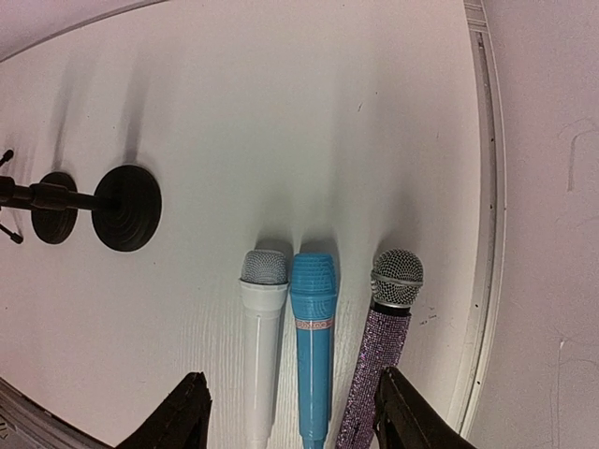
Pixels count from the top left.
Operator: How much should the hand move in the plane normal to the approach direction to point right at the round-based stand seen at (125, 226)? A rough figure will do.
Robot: 20 centimetres to the left, then 7 centimetres down
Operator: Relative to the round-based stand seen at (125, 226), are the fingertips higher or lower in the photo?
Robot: lower
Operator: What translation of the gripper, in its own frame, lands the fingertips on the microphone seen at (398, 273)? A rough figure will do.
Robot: 9 centimetres to the right, then 7 centimetres down, then 16 centimetres forward
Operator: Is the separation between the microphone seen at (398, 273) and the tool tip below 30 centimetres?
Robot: yes
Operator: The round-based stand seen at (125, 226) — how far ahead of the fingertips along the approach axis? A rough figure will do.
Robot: 26 centimetres
